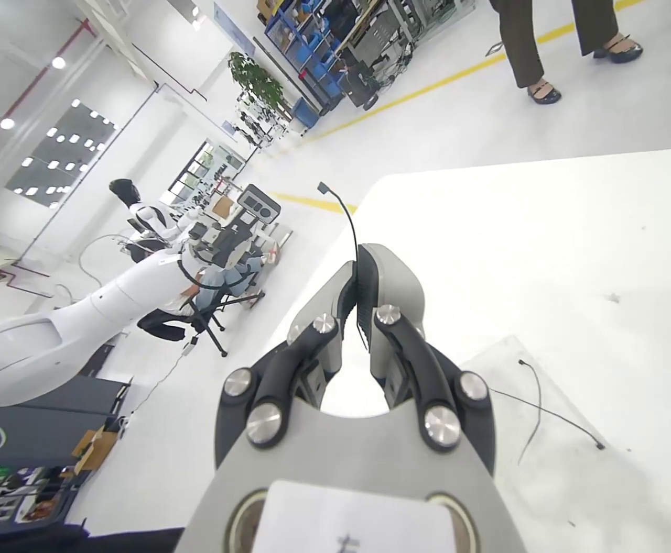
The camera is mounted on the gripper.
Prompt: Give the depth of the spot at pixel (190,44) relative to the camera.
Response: About 184.9 in

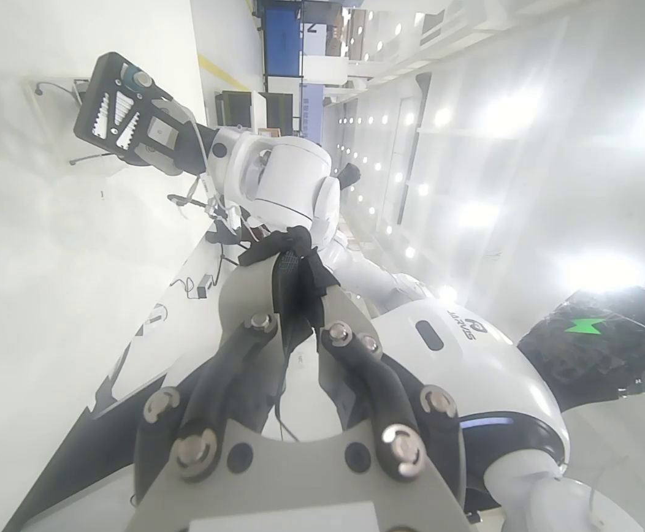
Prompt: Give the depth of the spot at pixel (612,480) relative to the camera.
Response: About 116.6 in

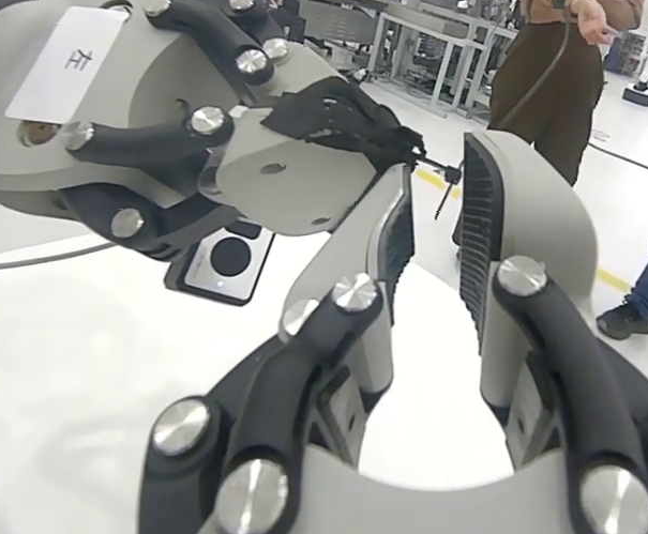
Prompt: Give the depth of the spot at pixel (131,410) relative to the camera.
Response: About 14.1 in

